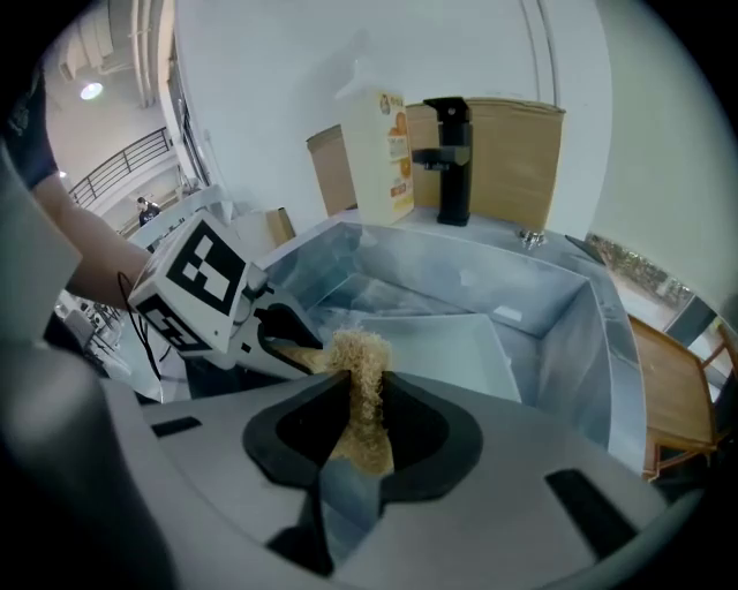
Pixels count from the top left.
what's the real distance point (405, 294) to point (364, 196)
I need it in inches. It comes to 7.8 in.
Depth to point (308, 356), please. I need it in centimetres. It's about 20.4 cm away.
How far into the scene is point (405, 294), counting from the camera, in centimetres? Looks like 34.5 cm.
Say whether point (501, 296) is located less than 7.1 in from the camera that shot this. No
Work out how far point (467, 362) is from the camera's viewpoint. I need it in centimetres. 21.7 cm from the camera.
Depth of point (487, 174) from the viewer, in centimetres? Close to 23.7 cm.
